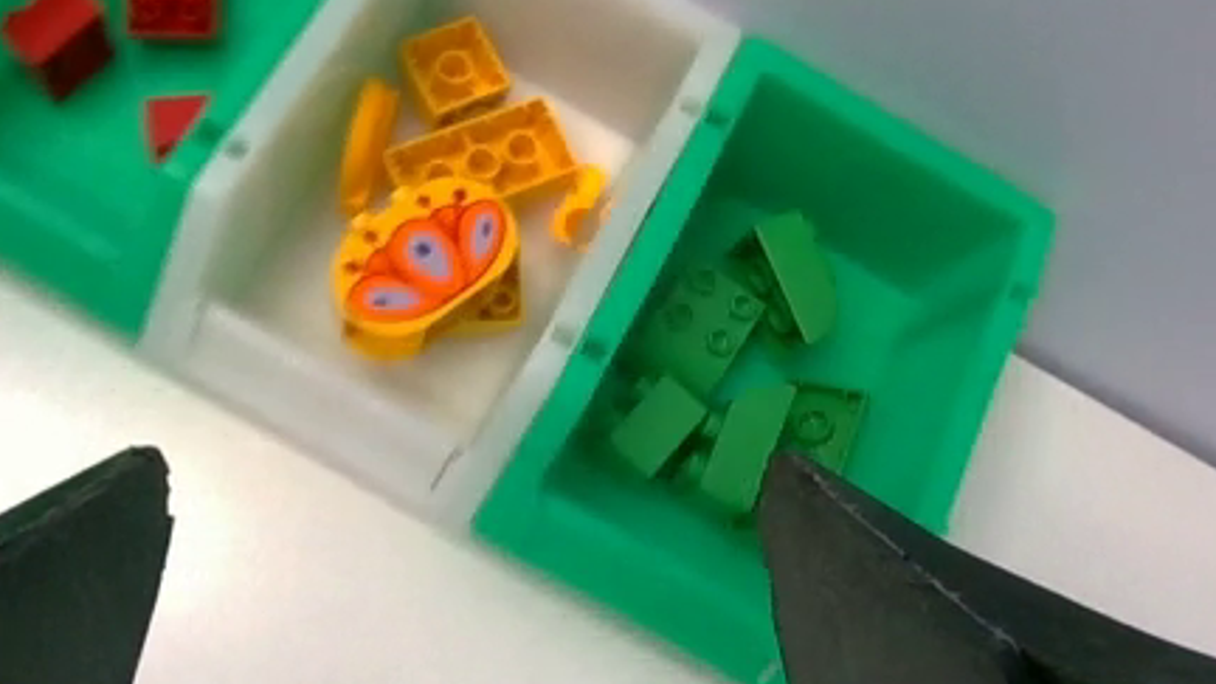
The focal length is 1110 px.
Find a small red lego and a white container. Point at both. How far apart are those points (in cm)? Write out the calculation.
Small red lego: pixel (54, 32), depth: about 37.7 cm
White container: pixel (629, 60), depth: about 39.0 cm
Offset in the image plane: about 19.8 cm
Depth offset = 39.0 - 37.7 = 1.3 cm
Distance = sqrt(offset in the image plane^2 + depth offset^2) = sqrt(19.8^2 + 1.3^2) = 19.8 cm
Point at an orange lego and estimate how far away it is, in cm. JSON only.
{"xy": [454, 68], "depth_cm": 41.2}
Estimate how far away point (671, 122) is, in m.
0.352
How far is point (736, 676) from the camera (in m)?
0.354
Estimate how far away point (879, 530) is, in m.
0.110
